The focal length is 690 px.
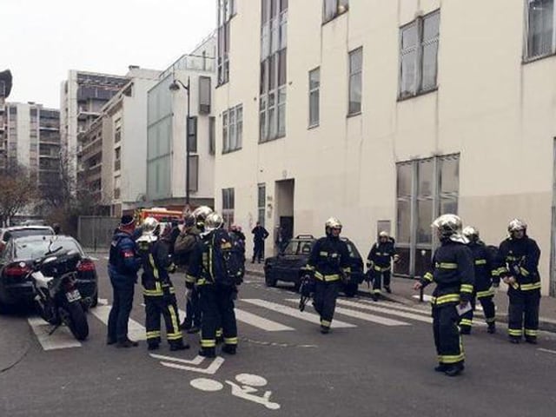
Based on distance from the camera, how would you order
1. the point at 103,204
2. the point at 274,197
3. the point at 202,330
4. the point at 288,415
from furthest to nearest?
the point at 103,204 > the point at 274,197 > the point at 202,330 > the point at 288,415

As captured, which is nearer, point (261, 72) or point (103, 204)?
point (261, 72)

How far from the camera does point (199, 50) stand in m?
57.4

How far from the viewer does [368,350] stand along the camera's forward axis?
8.83 meters

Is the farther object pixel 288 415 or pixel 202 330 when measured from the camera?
pixel 202 330

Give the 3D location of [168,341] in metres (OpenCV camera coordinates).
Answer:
(-1.36, 1.66, 8.54)

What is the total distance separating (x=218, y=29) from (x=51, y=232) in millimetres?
20790

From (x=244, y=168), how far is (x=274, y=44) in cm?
636

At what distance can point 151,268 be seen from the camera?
8.57 m

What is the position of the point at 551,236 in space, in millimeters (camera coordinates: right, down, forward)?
(6244, 645, 15664)

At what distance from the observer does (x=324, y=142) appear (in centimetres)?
2580

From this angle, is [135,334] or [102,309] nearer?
[135,334]

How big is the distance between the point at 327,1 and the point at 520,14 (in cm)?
1058

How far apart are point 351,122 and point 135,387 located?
18.4 meters

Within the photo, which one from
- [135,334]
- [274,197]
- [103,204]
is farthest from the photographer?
[103,204]

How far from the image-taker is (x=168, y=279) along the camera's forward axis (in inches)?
342

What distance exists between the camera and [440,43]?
19.4 metres

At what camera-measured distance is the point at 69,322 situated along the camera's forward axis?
931cm

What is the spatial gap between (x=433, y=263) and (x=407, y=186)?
13.1 metres

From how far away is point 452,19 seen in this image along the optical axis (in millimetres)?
18922

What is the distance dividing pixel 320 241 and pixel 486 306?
2.85m

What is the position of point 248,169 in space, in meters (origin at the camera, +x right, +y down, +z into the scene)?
(-1.41, -1.87, 33.22)

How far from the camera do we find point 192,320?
400 inches
